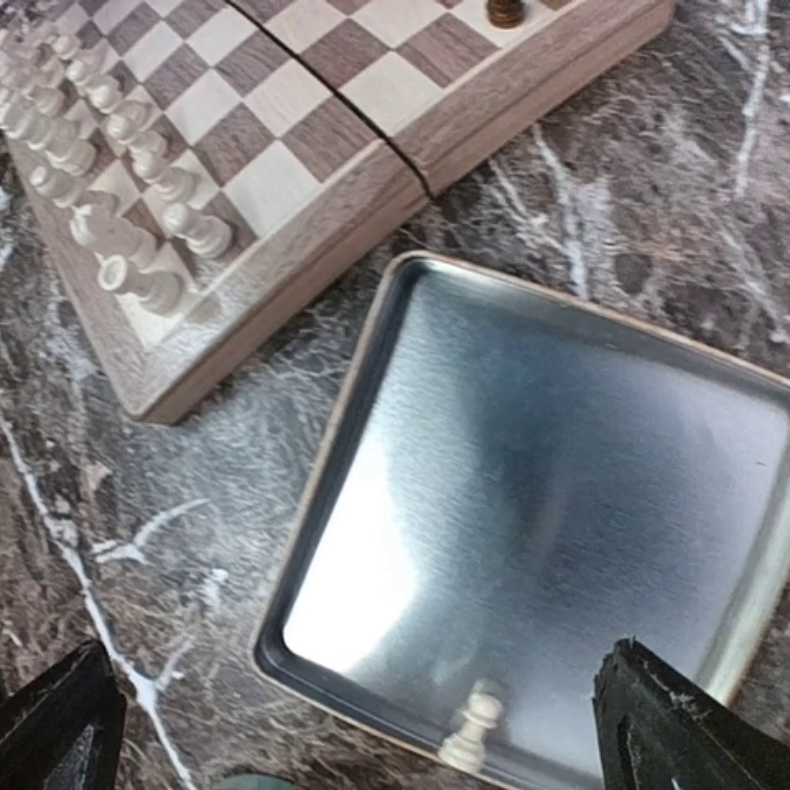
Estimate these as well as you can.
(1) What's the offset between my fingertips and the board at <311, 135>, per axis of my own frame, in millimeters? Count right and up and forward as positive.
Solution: [-18, 91, 160]
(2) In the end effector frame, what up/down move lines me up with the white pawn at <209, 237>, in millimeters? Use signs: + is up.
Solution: 55
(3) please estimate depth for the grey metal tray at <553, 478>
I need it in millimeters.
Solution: 184
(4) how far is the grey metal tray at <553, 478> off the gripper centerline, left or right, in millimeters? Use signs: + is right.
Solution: 67
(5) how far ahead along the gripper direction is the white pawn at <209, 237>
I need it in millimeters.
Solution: 141
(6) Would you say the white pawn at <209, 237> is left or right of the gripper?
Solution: left
